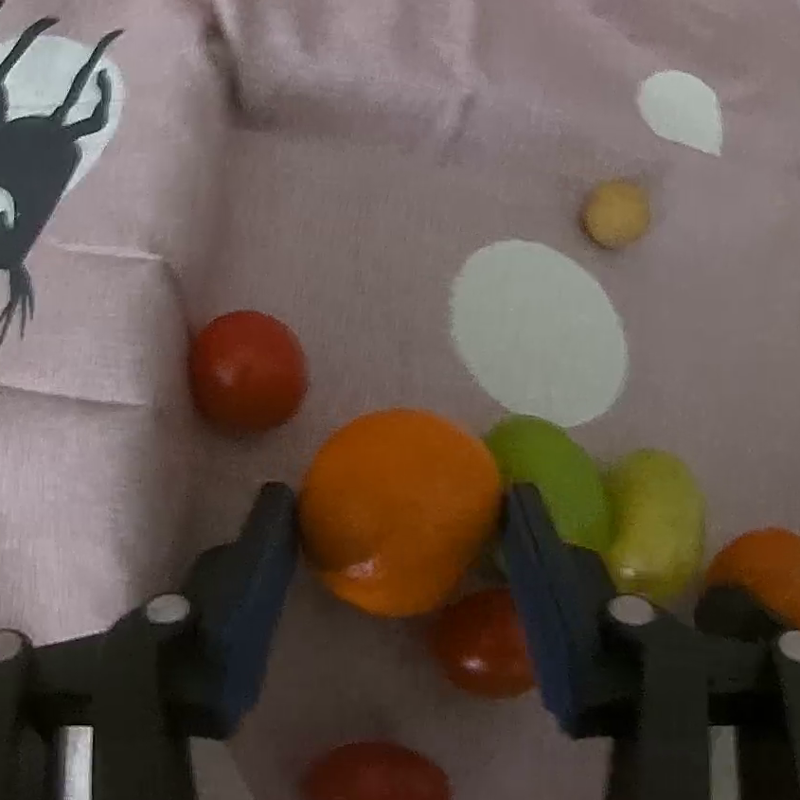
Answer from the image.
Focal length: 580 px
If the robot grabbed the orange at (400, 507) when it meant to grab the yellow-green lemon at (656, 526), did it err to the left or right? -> left
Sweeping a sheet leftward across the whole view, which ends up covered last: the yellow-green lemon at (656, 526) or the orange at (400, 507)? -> the orange
